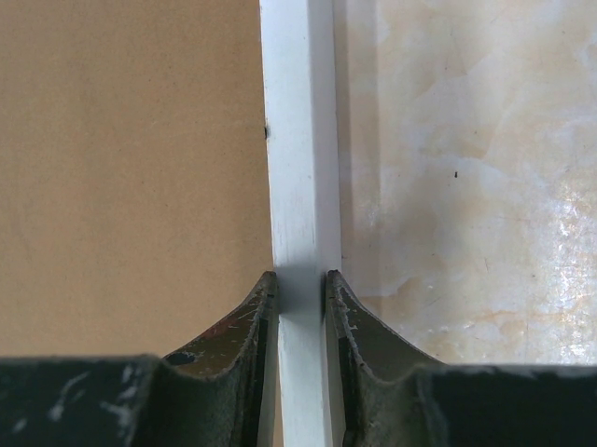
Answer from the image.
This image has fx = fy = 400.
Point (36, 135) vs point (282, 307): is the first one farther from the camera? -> yes
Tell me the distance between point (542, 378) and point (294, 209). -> 111 mm
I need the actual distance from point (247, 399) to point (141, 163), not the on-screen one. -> 142 mm
